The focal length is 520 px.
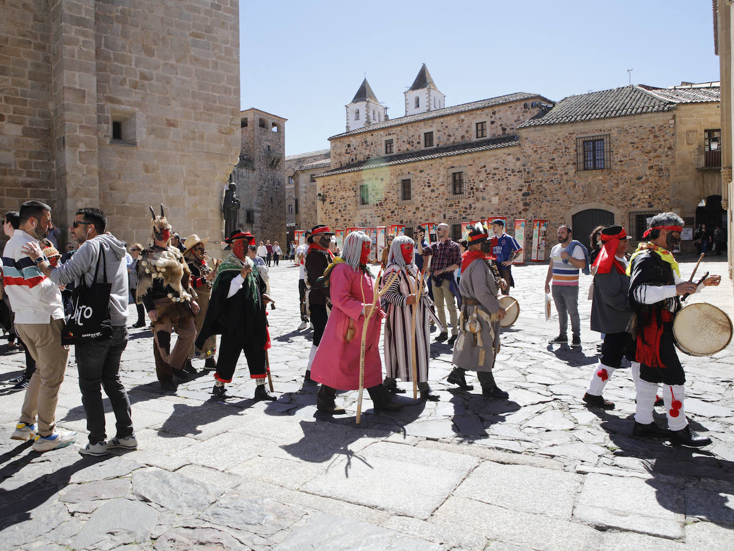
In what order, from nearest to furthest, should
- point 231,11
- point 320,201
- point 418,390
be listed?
point 418,390
point 231,11
point 320,201

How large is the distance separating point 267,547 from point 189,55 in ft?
45.6

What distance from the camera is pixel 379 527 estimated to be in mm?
2719

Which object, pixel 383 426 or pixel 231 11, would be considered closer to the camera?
pixel 383 426

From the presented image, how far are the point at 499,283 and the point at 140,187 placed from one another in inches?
420

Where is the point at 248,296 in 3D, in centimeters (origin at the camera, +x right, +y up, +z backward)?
(-119, -21, -524)

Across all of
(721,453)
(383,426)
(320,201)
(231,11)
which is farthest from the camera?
(320,201)

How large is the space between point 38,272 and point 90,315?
524 mm

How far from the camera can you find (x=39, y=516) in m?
2.86

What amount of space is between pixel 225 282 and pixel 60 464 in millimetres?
2210

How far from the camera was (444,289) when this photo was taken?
8308 mm

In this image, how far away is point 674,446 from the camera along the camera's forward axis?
3758 mm

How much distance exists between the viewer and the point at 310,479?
330cm

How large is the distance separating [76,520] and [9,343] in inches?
250

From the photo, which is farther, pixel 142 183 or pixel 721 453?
pixel 142 183

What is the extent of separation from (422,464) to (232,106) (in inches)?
531

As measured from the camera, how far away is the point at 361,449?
380 centimetres

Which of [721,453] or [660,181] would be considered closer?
[721,453]

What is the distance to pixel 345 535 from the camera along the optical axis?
264 centimetres

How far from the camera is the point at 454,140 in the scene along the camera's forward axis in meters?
33.6

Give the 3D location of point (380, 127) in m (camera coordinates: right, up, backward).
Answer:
(0.95, 10.30, -36.56)

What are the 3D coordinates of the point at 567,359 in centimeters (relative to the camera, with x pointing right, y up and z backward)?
(249, -105, -658)

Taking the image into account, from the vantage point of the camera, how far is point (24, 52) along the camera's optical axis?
11.9 meters
